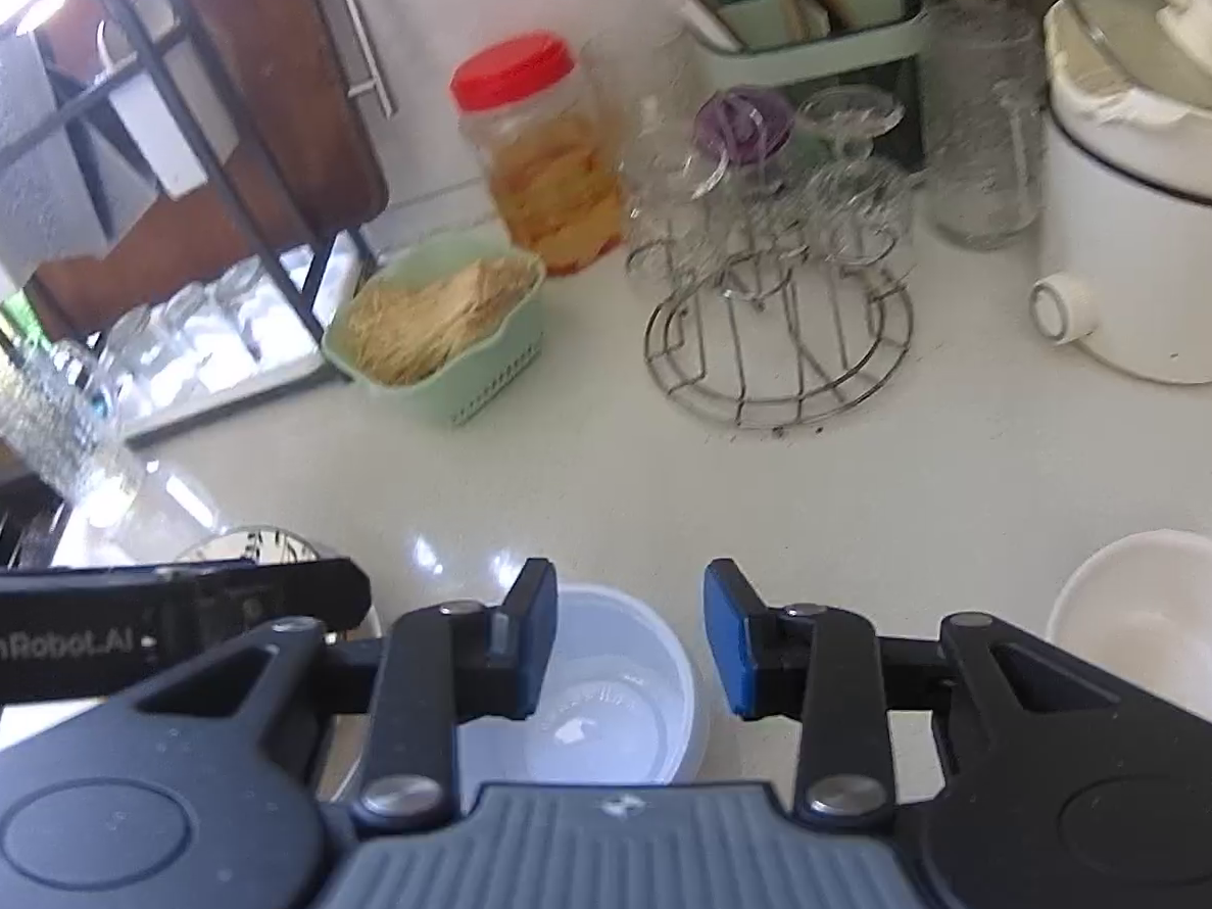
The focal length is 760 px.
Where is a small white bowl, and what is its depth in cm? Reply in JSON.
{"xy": [1167, 610], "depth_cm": 26.2}
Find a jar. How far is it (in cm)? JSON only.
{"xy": [532, 126], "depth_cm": 49.8}
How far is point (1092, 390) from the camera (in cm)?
36.7
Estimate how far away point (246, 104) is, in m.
0.49
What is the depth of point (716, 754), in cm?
29.9
